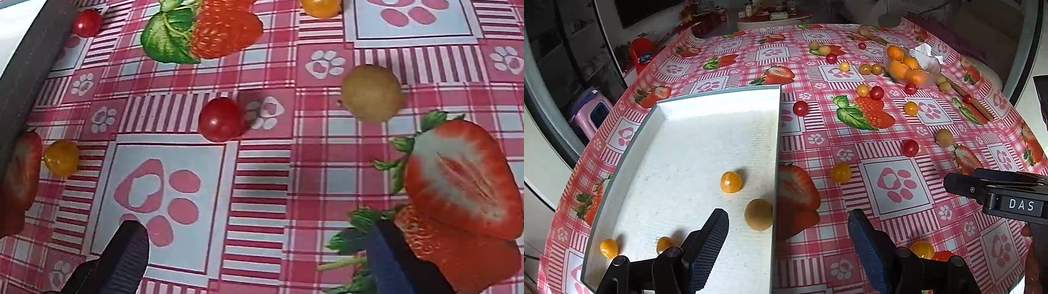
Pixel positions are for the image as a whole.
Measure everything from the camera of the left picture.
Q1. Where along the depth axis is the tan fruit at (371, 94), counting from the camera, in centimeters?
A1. Approx. 14.4cm

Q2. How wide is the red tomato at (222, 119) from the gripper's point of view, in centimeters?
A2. Approx. 2.1cm

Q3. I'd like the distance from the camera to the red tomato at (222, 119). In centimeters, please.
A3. Approx. 16.2cm

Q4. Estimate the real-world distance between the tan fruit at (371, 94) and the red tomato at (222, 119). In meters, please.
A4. Approx. 0.065m

